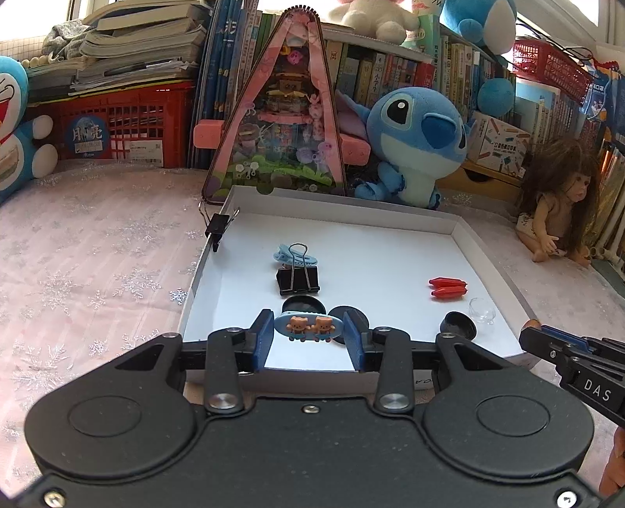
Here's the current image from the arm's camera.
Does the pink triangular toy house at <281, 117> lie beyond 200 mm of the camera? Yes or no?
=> Yes
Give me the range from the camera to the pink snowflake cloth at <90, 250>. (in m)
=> 0.231 m
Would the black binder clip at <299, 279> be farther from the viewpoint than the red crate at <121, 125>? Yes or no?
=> No
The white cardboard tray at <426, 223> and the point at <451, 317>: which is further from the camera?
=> The white cardboard tray at <426, 223>
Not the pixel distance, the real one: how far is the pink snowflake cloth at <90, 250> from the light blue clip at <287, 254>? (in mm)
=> 202 mm
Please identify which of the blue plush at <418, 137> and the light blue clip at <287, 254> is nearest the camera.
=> The light blue clip
